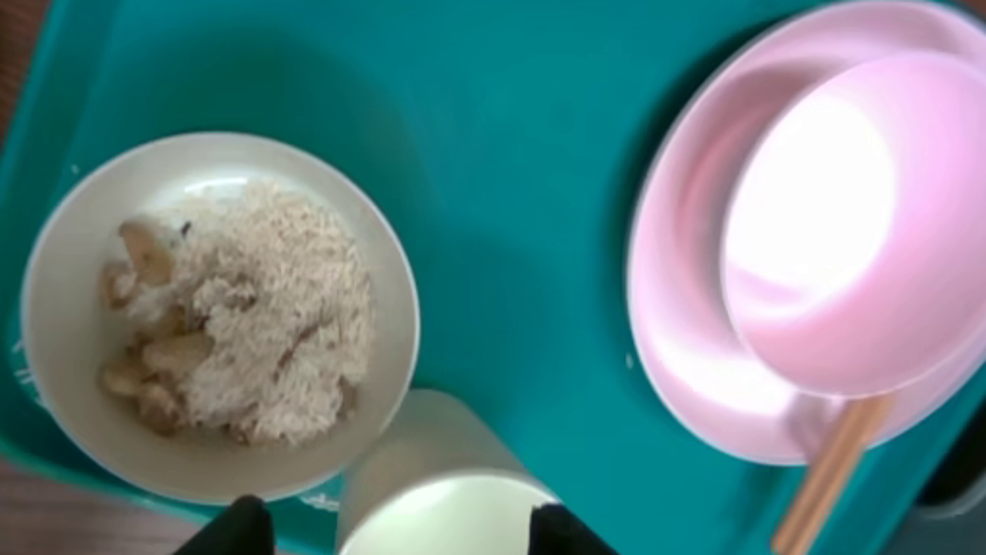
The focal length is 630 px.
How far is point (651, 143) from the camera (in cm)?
24.6
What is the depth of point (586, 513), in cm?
28.8
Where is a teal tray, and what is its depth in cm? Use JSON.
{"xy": [484, 81], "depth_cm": 23.0}
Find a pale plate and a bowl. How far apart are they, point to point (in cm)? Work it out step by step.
Pale plate: at (732, 401), depth ≈ 27.8 cm
Bowl: at (193, 469), depth ≈ 21.4 cm
Difference across the image ≈ 22.0 cm
Depth difference = 27.8 - 21.4 = 6.4 cm
Straight-line distance = √(difference across the image² + depth difference²) = √(22.0² + 6.4²) = 22.9 cm
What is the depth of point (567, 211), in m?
0.248
